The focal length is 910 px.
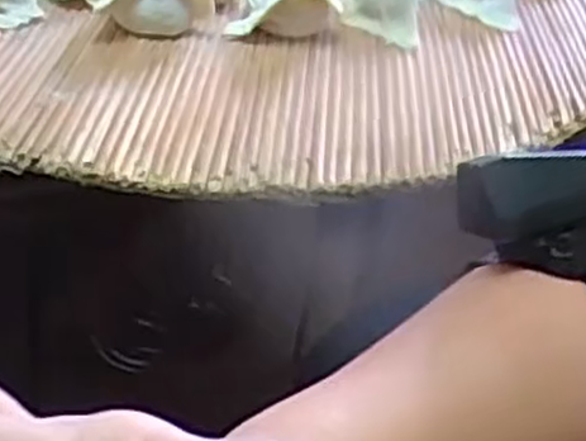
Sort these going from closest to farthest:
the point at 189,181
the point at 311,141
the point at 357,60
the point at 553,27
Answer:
the point at 189,181
the point at 311,141
the point at 357,60
the point at 553,27

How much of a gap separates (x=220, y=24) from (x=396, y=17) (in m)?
0.105

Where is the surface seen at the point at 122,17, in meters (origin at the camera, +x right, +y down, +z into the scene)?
(-0.091, -0.108, 0.472)

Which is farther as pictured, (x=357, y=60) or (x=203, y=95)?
(x=357, y=60)

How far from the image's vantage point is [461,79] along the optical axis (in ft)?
1.684

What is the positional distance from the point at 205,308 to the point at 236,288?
0.082ft

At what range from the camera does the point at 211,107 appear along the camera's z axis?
438 millimetres

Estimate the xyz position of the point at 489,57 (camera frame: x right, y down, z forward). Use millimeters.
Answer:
(112, -95, 542)

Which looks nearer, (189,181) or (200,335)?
(189,181)

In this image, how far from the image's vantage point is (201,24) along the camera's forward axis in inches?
19.46

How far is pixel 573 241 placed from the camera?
1.167ft

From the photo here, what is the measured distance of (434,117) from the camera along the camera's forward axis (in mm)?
473

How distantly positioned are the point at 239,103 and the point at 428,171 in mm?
95

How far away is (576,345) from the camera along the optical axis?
334 mm

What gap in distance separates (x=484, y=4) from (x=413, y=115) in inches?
5.78

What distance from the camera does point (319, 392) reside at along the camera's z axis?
32.3 cm

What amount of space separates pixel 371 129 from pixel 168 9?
0.415ft

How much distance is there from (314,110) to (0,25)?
0.172m

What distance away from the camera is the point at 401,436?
298 millimetres

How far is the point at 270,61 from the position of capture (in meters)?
0.488

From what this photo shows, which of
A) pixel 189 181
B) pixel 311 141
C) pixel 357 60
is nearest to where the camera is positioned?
pixel 189 181

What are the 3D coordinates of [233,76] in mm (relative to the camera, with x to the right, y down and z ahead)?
(-31, -74, 465)

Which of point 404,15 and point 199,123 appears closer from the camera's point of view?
point 199,123
